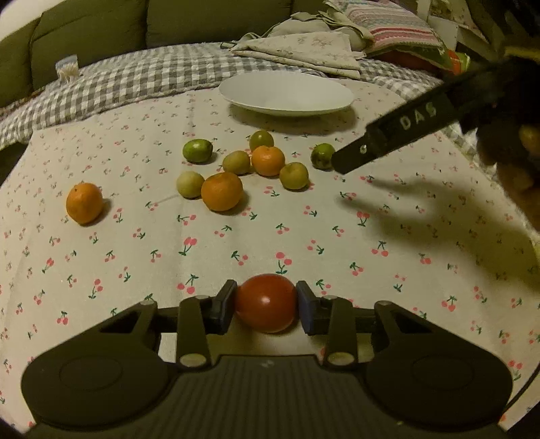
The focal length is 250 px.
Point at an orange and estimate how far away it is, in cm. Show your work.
Location: (222, 191)
Edge pixels: (202, 198), (242, 185)
Size in pixels = sqrt((242 - 202)^2 + (198 - 185)^2) = 42 px
Actual size ≈ 3.5 cm
Distance from the camera = focal length * actual size / size in pixels = 250 * 3.5 / 42 = 20.8 cm
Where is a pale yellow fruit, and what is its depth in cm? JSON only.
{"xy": [190, 182], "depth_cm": 21.7}
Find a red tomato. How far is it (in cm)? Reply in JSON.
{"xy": [265, 301], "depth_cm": 12.8}
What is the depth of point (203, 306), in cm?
10.7
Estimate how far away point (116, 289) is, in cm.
16.1
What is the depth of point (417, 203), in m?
0.230
